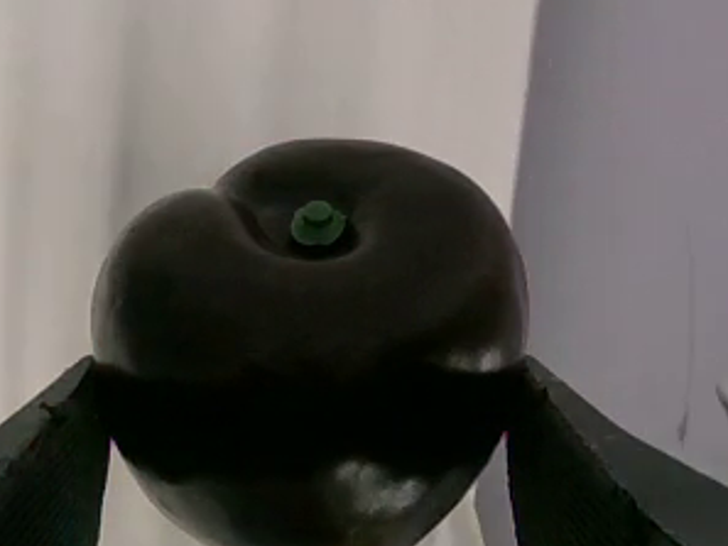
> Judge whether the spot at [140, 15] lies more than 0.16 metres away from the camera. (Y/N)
Y
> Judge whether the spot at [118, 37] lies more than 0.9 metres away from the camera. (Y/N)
N
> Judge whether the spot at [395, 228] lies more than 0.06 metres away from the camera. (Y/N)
Y
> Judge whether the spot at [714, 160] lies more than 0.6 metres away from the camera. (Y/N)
Y
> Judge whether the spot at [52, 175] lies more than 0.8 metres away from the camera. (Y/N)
N
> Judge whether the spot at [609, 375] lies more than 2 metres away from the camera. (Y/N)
N
